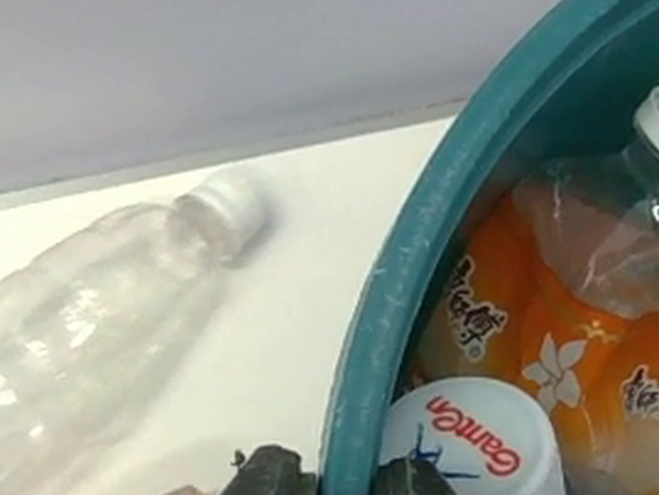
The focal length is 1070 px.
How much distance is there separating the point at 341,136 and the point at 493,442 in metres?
0.340

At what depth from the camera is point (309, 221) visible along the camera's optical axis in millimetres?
460

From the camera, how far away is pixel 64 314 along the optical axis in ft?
1.298

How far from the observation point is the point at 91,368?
0.402m

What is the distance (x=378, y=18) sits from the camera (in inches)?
16.87

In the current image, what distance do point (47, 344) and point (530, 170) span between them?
23.8 cm

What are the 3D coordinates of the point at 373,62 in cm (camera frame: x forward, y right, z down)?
(45.6, 1.9, -7.7)

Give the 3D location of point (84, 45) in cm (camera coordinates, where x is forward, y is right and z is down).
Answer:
(38.7, -8.6, -7.1)

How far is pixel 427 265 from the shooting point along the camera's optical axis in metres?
0.147

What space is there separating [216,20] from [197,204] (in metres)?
0.074

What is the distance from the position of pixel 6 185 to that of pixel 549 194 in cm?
30.0

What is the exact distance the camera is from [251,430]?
419 mm

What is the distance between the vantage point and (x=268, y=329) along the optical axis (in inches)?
17.22

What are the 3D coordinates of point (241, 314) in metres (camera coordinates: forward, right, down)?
(0.438, -0.036, 0.028)

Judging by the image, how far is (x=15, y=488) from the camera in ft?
1.278

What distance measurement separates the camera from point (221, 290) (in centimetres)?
44.0

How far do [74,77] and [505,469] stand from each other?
293 mm

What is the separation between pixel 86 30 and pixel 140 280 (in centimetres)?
9.5
